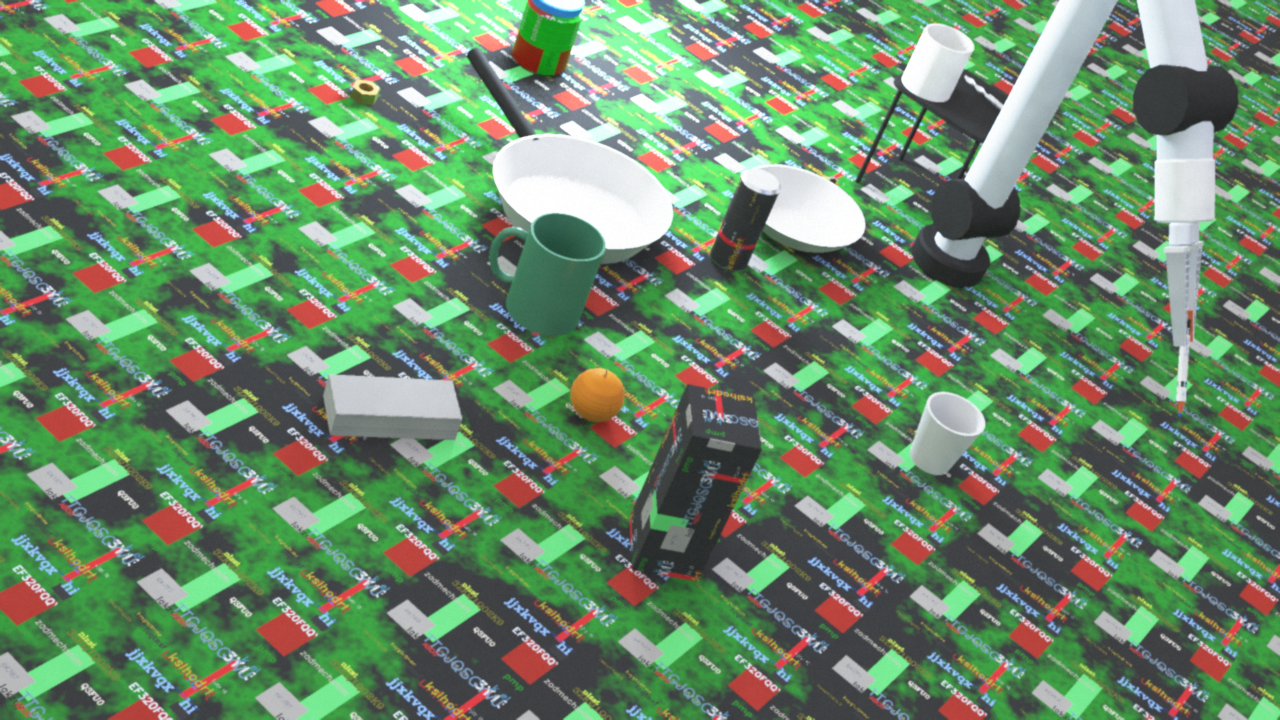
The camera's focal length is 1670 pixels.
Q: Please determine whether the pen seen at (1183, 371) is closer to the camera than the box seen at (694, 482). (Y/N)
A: N
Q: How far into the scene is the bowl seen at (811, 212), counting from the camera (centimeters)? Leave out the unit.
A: 235
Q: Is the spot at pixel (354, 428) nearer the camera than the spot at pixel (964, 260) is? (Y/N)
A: Y
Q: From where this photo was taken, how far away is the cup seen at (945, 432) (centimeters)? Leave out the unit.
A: 194
